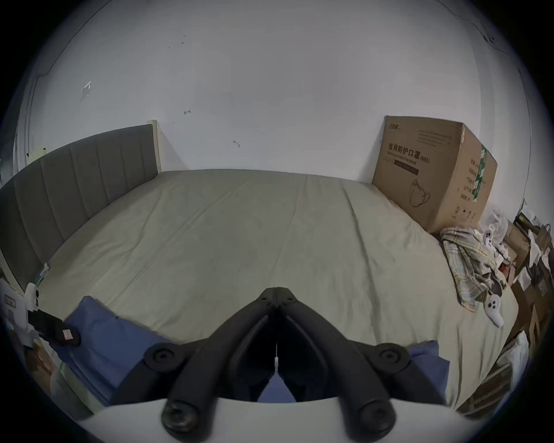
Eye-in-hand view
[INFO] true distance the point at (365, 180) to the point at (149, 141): 147.0 centimeters
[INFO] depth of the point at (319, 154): 93.1 centimeters
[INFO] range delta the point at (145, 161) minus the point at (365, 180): -23.8 centimeters
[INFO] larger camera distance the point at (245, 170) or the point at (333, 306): The point at (245, 170)
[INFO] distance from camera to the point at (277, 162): 96.3 centimeters
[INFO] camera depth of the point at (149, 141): 76.5 centimeters
